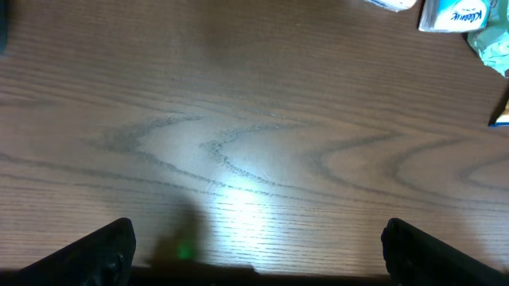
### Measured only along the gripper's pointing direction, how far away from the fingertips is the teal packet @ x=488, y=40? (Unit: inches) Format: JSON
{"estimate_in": 7.1}

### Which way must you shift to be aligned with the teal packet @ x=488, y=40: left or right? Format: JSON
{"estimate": "right"}

